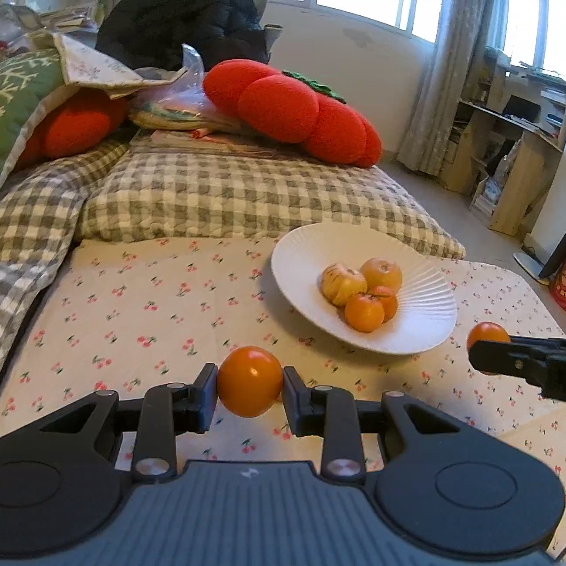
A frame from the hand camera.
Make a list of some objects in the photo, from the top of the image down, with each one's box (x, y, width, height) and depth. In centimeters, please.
- clear plastic bag: [129, 44, 114, 89]; 54.5 cm
- red plush cushion: [203, 59, 78, 59]; 45.8 cm
- red plush cushion: [238, 74, 81, 69]; 44.1 cm
- red plush cushion: [40, 88, 88, 71]; 44.5 cm
- red plush cushion: [302, 94, 65, 70]; 47.2 cm
- red plush cushion: [353, 111, 30, 57]; 53.8 cm
- checkered sofa cushion: [76, 134, 389, 124]; 38.8 cm
- white plate: [271, 223, 186, 132]; 31.5 cm

